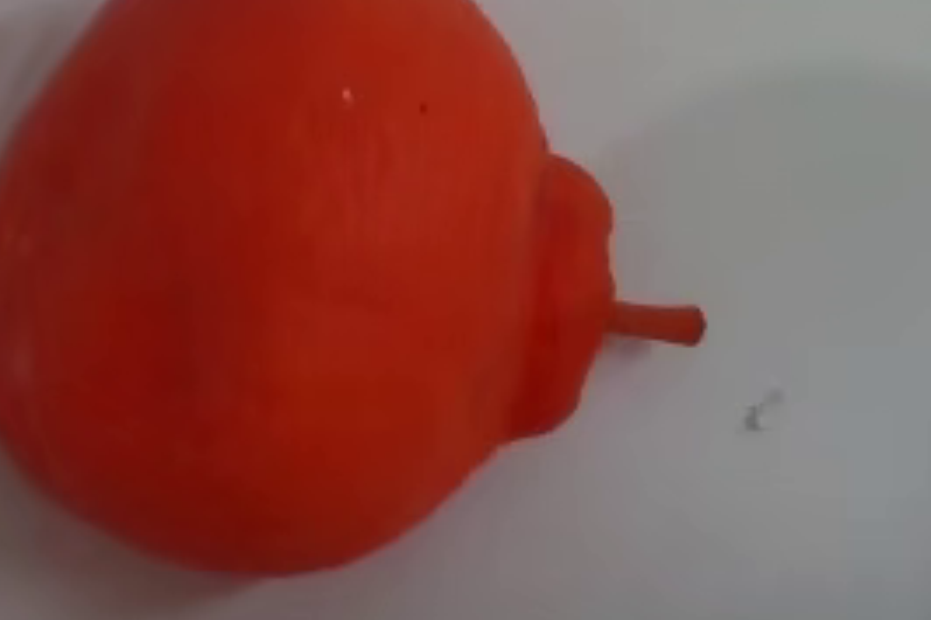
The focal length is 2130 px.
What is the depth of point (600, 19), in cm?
33.9
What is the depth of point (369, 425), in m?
0.255
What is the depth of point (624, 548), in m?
0.312
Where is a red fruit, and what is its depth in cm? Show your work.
Pixel: (264, 243)
Edge pixels: (5, 447), (524, 77)
Apparent size = sqrt((524 - 5)**2 + (447 - 77)**2) = 637 px
Real size ~ 7.9 cm
Depth = focal length * real size / apparent size = 2130 * 7.9 / 637 = 26.4 cm
